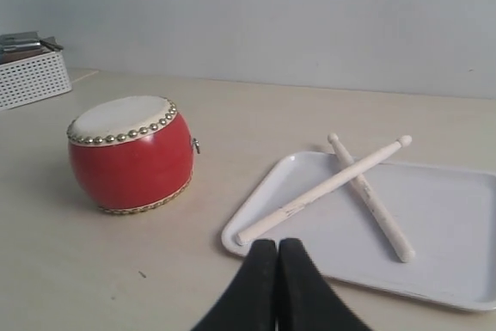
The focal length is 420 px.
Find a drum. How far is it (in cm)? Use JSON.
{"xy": [132, 145], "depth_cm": 44.2}
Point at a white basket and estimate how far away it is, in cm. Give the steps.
Location: (37, 78)
Edges: (25, 58), (36, 101)
Span in the image = √((36 − 25)² + (101 − 58)²) = 44 px
True span ≈ 9.0 cm
Distance from the camera = focal length × true span / span in the image = 420 × 9.0 / 44 = 85.9 cm
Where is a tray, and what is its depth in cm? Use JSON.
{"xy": [456, 212], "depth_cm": 42.4}
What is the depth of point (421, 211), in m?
0.433
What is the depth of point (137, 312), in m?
0.369
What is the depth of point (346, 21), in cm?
67.0
